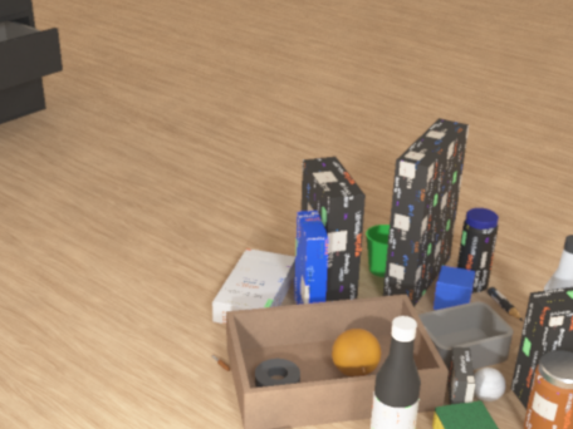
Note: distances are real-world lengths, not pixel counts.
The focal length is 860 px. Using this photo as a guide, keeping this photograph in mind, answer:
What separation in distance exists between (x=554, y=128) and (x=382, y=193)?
0.613m

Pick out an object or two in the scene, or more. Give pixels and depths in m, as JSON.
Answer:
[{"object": "box", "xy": [337, 221], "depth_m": 1.411}]

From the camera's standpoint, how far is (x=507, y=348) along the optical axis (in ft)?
4.512

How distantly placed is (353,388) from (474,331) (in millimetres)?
319

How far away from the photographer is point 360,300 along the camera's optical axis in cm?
140.2

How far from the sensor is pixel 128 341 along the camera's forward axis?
4.642 ft

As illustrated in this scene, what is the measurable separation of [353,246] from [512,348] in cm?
31.2

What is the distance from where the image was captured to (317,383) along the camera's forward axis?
1.220m

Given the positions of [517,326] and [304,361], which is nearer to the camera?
[304,361]

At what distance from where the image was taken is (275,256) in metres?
1.578

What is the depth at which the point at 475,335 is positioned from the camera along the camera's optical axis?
1.444 m

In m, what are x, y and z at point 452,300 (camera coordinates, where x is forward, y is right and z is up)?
(1.490, 0.289, -0.149)

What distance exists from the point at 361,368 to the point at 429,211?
301 millimetres

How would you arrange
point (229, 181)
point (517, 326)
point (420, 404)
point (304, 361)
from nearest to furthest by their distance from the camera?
point (420, 404) < point (304, 361) < point (517, 326) < point (229, 181)

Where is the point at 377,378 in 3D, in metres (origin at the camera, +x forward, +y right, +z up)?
(1.127, 0.120, -0.216)

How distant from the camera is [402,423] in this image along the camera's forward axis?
1.131 metres

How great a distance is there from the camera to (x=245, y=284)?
1496mm

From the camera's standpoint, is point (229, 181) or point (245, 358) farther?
point (229, 181)
